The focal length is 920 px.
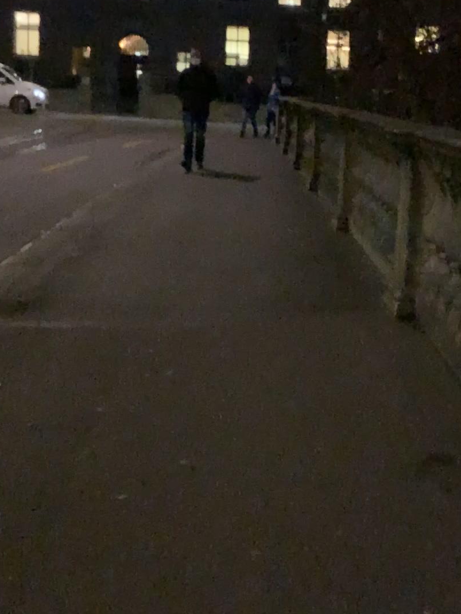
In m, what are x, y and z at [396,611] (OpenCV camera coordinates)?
(0.41, 0.75, 2.36)

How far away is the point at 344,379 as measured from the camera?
4.08m

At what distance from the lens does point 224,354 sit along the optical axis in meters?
4.46

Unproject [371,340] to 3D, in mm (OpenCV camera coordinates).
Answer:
(703, 171, 4634)

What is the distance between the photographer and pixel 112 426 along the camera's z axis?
358cm

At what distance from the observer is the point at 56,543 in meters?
2.72

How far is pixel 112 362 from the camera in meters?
4.34

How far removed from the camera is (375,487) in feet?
9.99

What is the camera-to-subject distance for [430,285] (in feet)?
15.6

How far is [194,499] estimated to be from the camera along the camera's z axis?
2979 mm

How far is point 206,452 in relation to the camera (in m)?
3.33
